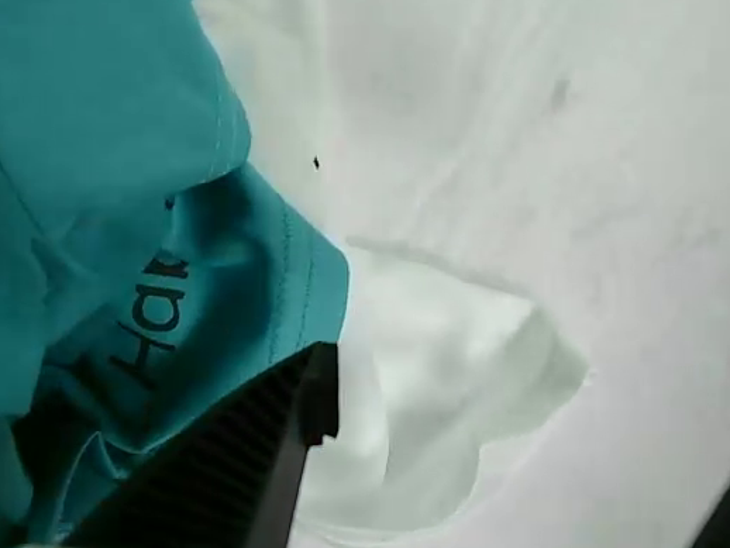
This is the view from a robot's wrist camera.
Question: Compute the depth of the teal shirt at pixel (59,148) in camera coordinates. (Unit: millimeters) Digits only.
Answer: 118

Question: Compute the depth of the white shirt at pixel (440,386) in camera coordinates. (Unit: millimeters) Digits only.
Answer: 203

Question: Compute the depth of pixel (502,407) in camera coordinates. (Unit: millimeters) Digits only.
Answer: 196

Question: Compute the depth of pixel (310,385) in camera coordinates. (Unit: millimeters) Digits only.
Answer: 119

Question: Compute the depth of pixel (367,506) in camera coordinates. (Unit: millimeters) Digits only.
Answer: 197

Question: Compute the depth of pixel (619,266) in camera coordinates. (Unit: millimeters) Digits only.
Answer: 202

